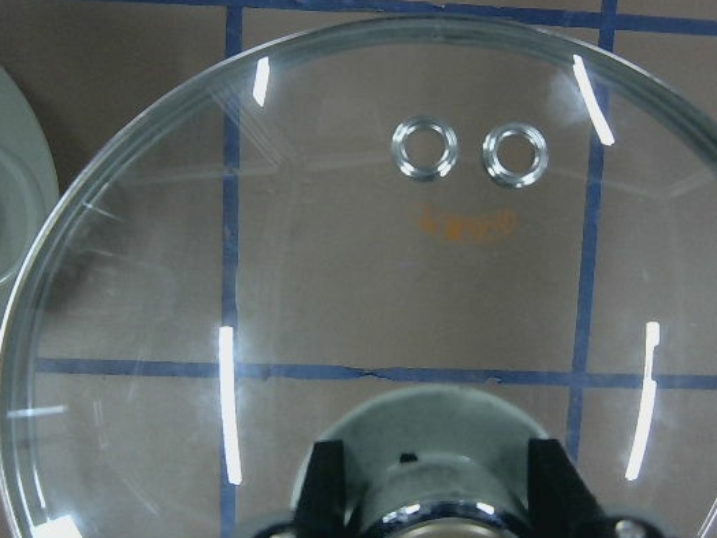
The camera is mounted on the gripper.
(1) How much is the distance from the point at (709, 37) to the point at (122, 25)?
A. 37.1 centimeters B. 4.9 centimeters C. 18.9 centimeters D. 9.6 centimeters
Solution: A
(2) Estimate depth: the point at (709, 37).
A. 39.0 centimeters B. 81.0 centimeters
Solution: A
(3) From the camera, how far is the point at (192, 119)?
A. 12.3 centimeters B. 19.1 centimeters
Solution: B
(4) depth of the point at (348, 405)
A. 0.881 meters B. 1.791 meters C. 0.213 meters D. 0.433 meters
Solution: D
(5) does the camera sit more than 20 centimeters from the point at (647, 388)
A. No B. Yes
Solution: B
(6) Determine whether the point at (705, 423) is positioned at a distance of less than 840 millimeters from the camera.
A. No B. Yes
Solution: B
